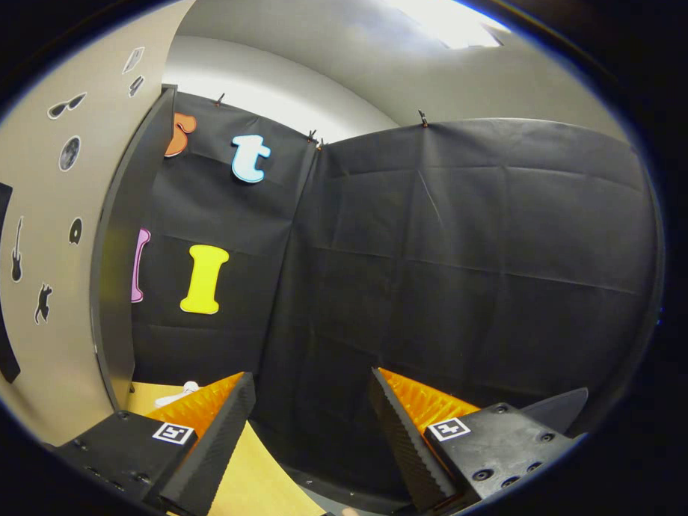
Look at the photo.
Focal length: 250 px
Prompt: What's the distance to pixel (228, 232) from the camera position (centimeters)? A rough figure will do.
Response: Around 91 cm

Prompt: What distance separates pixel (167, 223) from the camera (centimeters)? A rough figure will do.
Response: Around 72 cm

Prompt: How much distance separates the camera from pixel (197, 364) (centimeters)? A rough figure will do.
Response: Around 85 cm

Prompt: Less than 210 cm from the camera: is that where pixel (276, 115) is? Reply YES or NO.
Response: YES

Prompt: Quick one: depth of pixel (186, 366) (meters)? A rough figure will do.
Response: Around 0.81 m

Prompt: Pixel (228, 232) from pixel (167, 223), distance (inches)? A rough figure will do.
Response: Around 11 in

